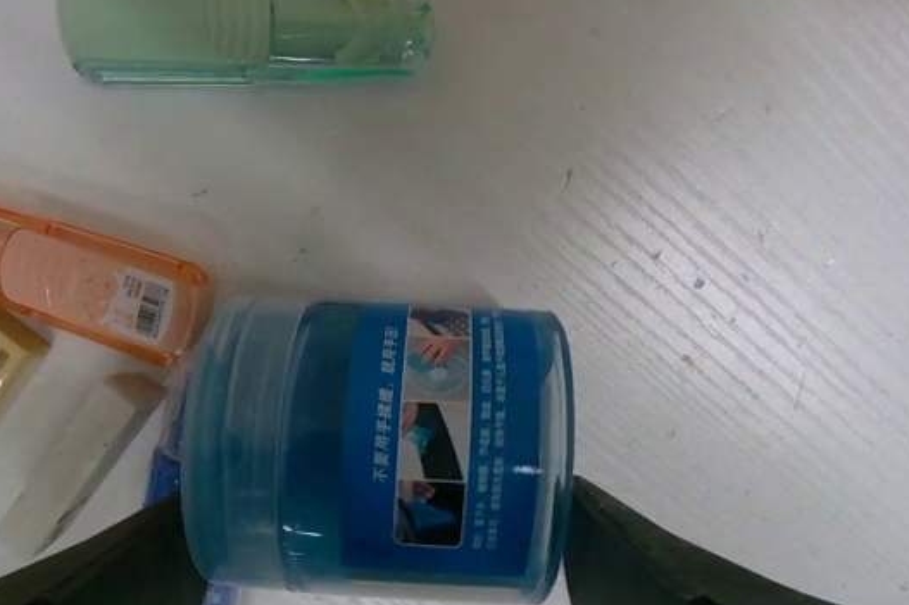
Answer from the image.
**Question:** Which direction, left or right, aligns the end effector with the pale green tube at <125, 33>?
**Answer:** Left

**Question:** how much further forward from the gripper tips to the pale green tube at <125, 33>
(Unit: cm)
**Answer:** 8.3 cm

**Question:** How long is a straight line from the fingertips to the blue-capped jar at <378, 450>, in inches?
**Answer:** 1.2 in

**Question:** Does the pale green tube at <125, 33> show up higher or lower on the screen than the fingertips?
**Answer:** Higher

